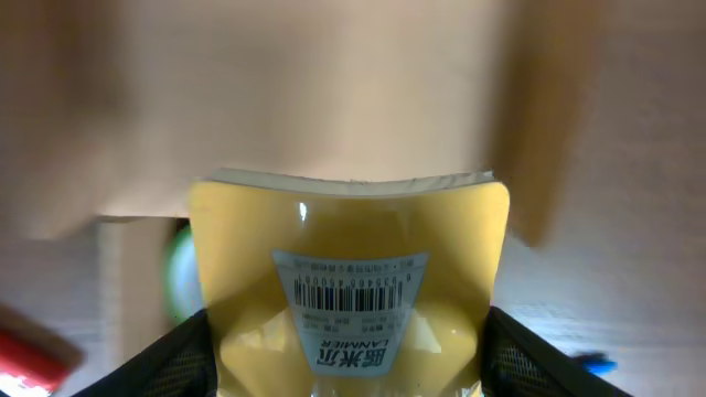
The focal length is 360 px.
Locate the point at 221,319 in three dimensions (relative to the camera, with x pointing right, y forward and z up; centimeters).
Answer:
(-3.1, 8.3, -2.8)

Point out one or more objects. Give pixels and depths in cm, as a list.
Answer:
- yellow wrapped pack [348, 243]: 7.5 cm

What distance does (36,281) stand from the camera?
26.9 cm

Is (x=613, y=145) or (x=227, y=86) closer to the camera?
(x=227, y=86)

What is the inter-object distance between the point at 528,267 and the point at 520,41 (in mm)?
179

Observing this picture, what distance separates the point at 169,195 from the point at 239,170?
0.043 meters

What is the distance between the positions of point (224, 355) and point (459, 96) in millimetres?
137

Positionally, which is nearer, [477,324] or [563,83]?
[477,324]

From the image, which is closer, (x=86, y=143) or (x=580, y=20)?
(x=86, y=143)

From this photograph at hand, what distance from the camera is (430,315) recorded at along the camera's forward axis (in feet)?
0.266

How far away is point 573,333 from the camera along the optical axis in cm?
30.0

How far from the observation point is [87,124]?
0.154m

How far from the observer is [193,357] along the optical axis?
0.078 meters

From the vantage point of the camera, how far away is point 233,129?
0.525 ft

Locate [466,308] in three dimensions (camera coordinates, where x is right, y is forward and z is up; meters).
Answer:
(0.027, 0.084, -0.026)

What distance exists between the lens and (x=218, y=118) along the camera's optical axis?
0.158 m

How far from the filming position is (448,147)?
16.8 cm

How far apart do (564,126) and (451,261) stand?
259 millimetres
